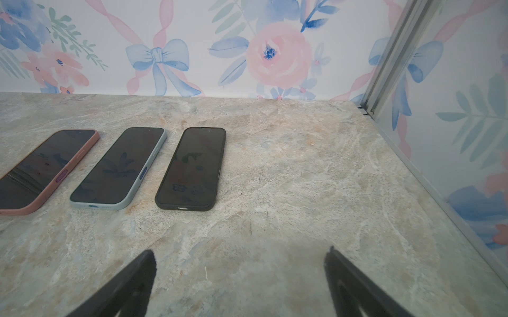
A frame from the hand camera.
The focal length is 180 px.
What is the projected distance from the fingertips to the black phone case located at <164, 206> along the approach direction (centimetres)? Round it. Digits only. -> 11
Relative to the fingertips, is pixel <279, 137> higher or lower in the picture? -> higher
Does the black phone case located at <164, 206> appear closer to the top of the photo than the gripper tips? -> yes
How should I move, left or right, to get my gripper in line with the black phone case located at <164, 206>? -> left
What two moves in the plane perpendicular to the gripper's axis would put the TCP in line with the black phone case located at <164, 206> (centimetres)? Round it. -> left: 9, then down: 6
